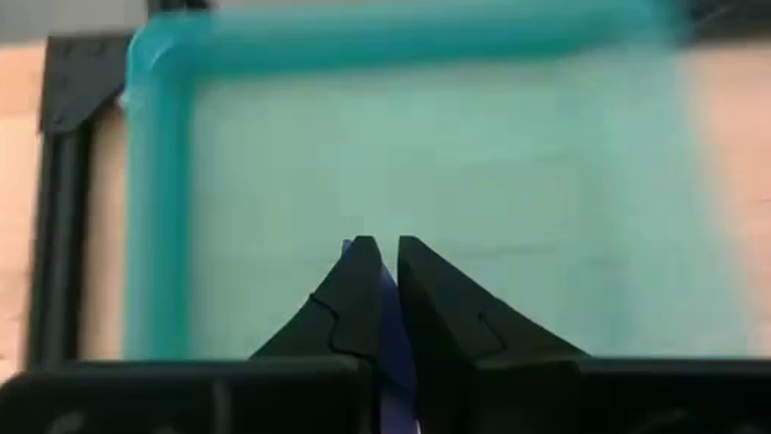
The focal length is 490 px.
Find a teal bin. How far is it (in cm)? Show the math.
Pixel: (464, 120)
Edge pixels: (128, 169), (699, 165)
Apparent size = sqrt((699 - 128)^2 + (169 - 165)^2) = 571 px
Actual size: about 30.7 cm
Depth = focal length * actual size / apparent size = 490 * 30.7 / 571 = 26.3 cm
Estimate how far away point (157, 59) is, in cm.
24.1
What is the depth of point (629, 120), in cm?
28.0
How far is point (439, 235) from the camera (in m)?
0.268
